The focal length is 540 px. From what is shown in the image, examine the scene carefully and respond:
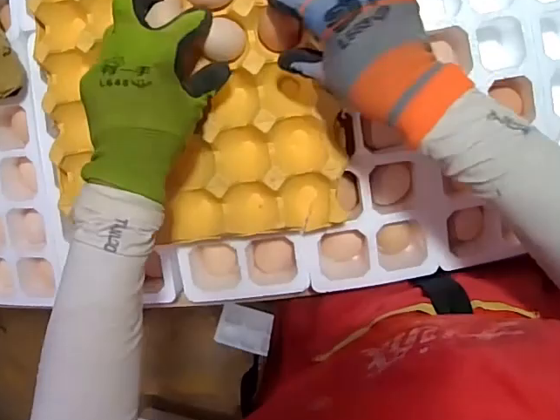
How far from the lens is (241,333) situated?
1.402m

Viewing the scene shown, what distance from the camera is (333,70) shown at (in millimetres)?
358

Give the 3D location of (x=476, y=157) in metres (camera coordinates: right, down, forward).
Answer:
(0.125, -0.028, 0.323)

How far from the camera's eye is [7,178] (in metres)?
0.543

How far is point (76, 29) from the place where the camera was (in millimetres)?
460

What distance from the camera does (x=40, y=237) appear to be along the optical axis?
563 mm

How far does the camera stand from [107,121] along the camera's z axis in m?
0.366

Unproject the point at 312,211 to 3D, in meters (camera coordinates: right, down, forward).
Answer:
(0.030, 0.002, 0.496)

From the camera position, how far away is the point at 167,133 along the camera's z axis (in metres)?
0.374

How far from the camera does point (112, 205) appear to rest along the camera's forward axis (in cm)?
35.1

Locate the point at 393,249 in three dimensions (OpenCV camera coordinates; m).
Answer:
(0.118, 0.044, 0.551)

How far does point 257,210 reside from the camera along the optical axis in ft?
1.625
